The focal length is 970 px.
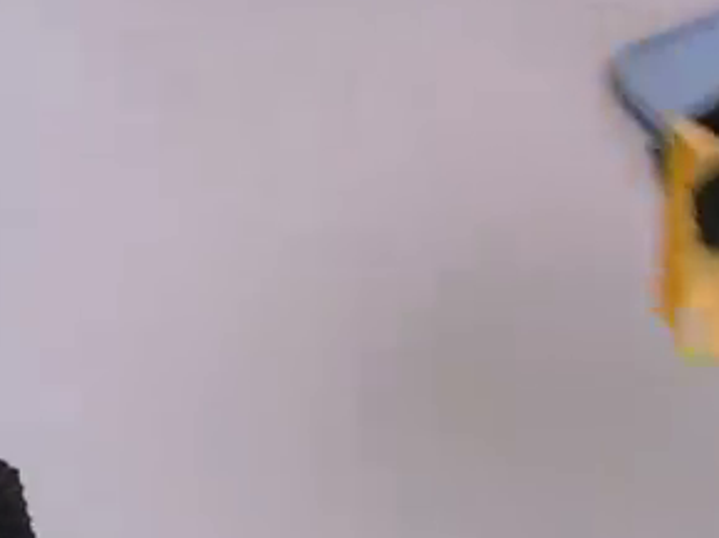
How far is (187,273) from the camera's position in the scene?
37.0cm

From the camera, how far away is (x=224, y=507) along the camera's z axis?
1.071 feet

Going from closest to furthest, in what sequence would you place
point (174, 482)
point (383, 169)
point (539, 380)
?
point (174, 482) → point (539, 380) → point (383, 169)

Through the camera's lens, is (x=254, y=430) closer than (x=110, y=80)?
Yes

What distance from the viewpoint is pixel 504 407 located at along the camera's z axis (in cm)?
38.8

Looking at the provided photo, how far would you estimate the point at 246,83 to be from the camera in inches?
17.13

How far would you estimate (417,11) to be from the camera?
1.679 feet

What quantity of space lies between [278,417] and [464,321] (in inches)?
3.71

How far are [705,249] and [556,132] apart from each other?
0.304 metres

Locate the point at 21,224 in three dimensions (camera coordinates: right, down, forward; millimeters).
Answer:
(-116, -17, 356)

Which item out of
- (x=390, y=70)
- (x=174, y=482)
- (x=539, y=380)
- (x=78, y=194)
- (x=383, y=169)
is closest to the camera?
(x=174, y=482)

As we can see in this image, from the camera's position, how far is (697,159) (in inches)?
7.73

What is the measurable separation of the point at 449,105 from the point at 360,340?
15.2 centimetres

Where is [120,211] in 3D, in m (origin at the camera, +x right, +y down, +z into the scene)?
(-0.087, -0.022, 0.374)

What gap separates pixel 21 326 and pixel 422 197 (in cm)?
17.7

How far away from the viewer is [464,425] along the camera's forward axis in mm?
377

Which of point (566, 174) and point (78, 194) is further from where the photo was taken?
point (566, 174)

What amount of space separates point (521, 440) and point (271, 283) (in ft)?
0.375

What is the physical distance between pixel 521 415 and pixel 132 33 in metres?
0.231

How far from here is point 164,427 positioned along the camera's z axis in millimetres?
334

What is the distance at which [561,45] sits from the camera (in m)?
0.548

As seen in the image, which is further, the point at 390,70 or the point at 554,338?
the point at 390,70

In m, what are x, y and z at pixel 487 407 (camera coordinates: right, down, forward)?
(0.051, 0.054, 0.385)
